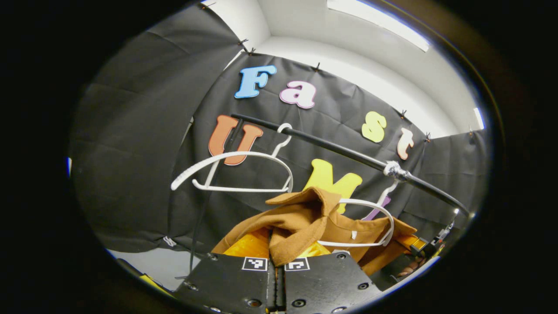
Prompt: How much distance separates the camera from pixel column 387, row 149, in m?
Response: It's roughly 0.701 metres from the lens.

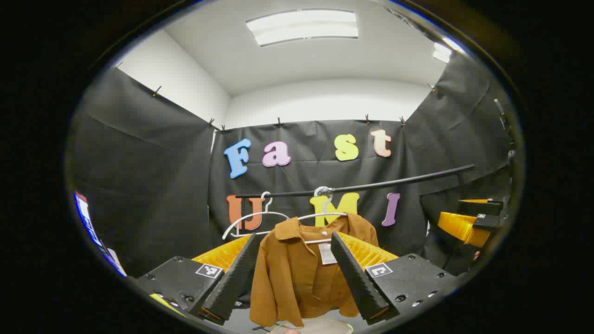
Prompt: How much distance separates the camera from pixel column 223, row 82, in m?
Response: It's roughly 2.071 metres from the lens.

